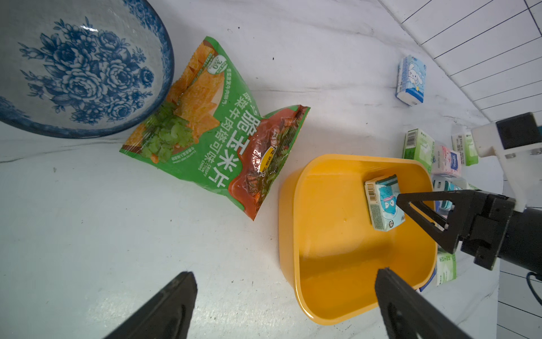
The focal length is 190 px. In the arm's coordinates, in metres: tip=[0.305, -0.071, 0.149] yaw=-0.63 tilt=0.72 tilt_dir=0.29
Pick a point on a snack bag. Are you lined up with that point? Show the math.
Snack bag: pixel (207, 139)
Where the gripper would land if lowered vertically: (224, 228)
Offset right in the image ≈ -0.024 m
Offset up in the image ≈ 0.083 m
Image right, in the arm's axes = (cos(yaw), sin(yaw)) = (cos(-0.63), sin(-0.63)) = (0.808, -0.589)
Image up, in the arm's axes = (-sin(yaw), cos(yaw)) = (0.589, 0.808)
Move = offset right * image right + offset up * image up = -0.024 * (0.808, -0.589) + 0.083 * (0.589, 0.808) = (0.029, 0.081) m
Target = tip + move = (0.305, -0.071) + (0.029, 0.081) = (0.334, 0.010) m
Length of the move = sqrt(0.029^2 + 0.081^2) = 0.086 m
Lined up (within 0.02 m)? 0.086 >= 0.02, so no
